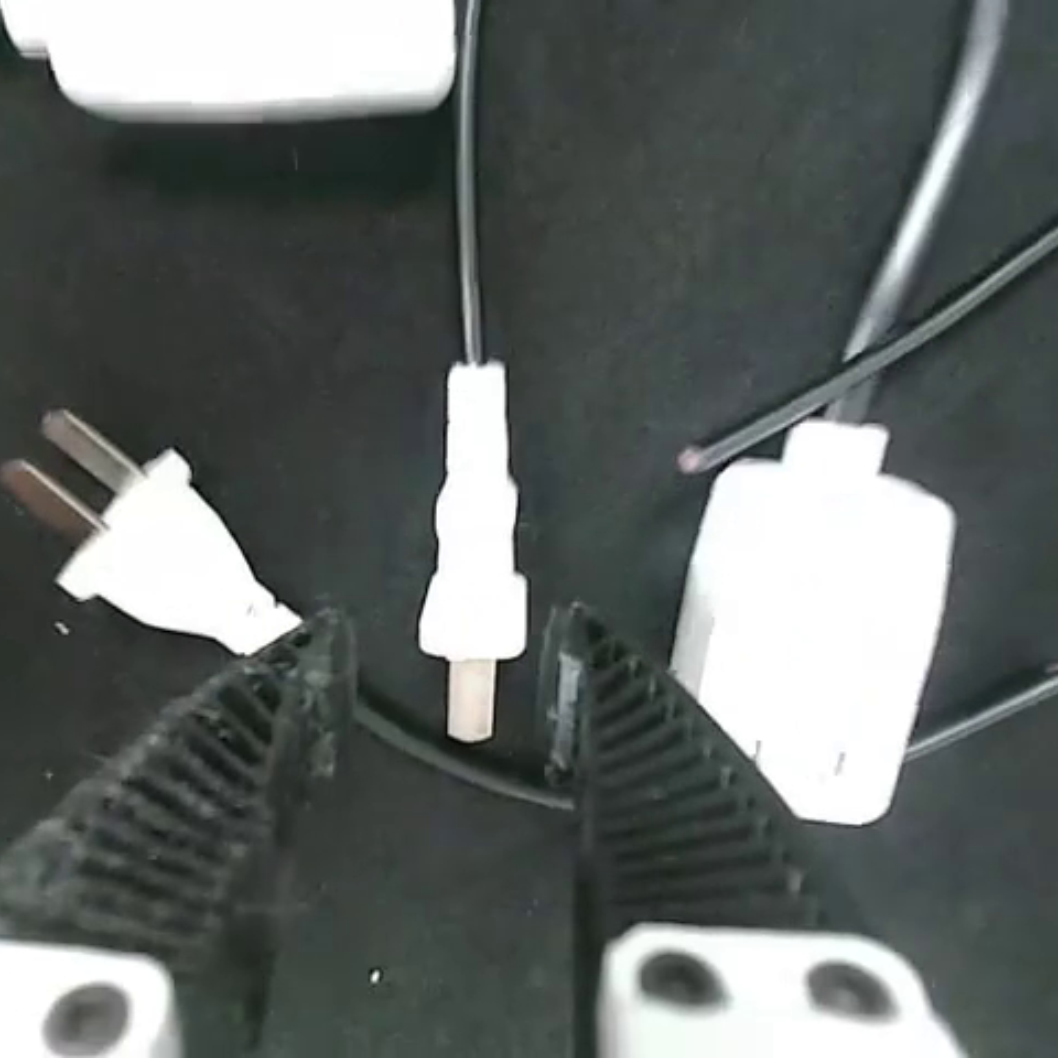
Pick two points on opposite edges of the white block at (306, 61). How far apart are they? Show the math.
Actual size ≈ 4.9 cm
Edge pixels: (49, 61), (455, 61)
Apparent size = 455 - 49 = 406 px
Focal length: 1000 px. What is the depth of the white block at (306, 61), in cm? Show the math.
Depth = focal length * actual size / apparent size = 1000 * 4.9 / 406 = 12.1 cm
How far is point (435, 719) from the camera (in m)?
0.162
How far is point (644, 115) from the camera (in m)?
0.139
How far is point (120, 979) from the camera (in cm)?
7.3
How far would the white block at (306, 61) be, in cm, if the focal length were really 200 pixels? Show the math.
Depth = focal length * actual size / apparent size = 200 * 4.9 / 406 = 2.4 cm
